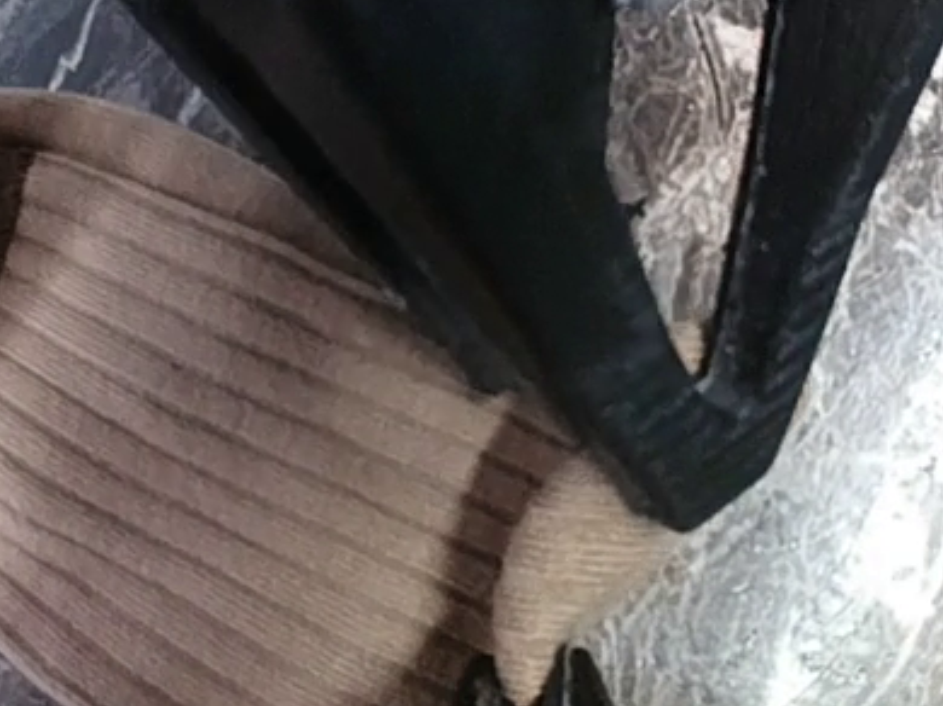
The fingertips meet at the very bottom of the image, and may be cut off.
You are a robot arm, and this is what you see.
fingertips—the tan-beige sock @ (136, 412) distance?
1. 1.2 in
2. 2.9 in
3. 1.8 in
2
